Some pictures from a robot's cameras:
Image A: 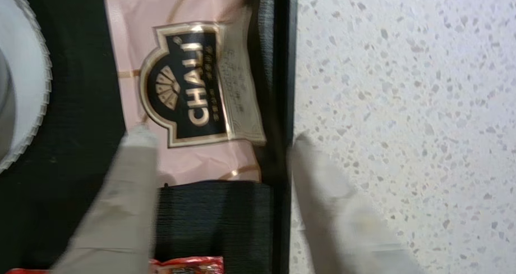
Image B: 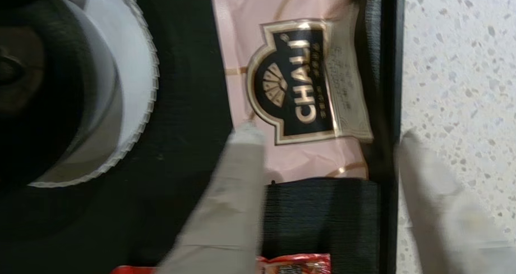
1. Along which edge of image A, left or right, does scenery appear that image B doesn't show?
Right.
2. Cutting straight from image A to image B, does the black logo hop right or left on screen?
Right.
